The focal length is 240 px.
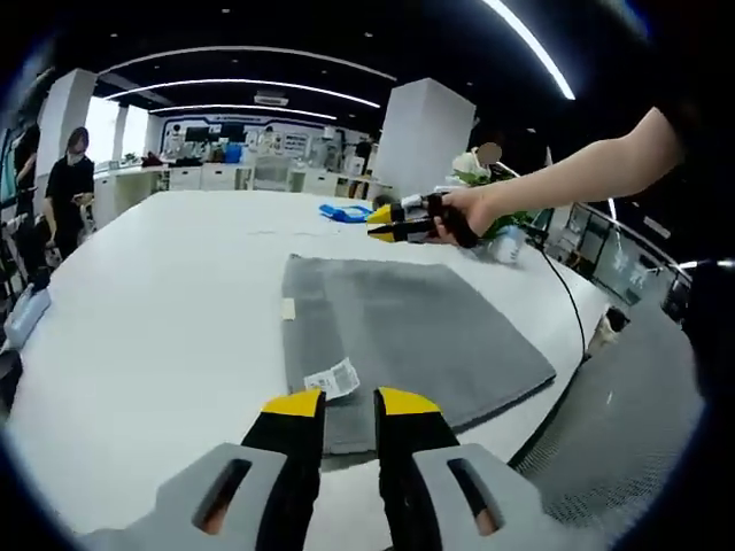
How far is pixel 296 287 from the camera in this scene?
0.338 meters

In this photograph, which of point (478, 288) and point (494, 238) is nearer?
point (478, 288)

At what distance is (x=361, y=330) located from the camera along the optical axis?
0.284m

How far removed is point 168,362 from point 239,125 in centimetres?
645.3

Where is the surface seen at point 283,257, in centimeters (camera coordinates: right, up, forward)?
(-13.6, 4.0, 42.2)

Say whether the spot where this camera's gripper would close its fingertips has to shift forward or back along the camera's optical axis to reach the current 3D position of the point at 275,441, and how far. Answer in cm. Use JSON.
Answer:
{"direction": "back", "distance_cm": 5.9}

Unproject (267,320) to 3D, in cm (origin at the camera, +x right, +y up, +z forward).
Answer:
(-10.5, -4.7, 26.3)

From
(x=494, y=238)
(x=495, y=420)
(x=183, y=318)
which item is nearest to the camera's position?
(x=495, y=420)

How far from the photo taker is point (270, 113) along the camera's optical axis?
4.711 m

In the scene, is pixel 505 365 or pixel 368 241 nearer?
pixel 505 365

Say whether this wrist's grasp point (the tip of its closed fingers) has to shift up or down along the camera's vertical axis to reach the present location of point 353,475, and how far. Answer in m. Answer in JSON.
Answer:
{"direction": "down", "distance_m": 0.089}

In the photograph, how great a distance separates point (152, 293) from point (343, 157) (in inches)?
154.37

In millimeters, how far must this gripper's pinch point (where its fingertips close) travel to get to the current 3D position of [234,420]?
113

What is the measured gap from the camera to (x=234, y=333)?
0.759 feet

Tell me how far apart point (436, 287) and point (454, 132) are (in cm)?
377.9

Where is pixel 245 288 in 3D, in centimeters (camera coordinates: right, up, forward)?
(-15.5, -1.2, 30.8)

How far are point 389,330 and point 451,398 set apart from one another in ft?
0.381

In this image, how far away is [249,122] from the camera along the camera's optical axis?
4611mm

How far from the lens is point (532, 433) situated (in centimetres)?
17.0

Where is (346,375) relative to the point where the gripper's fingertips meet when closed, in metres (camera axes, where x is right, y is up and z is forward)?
(-0.009, -0.038, 0.087)

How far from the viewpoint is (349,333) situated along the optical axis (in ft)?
0.903

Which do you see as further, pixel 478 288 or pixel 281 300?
pixel 478 288

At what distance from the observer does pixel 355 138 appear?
5.427 m

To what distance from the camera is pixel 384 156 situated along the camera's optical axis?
3.676 m

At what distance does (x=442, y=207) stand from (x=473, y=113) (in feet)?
13.729

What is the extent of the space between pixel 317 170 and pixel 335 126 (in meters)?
3.803

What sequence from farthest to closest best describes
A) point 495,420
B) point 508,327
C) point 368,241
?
point 368,241, point 508,327, point 495,420
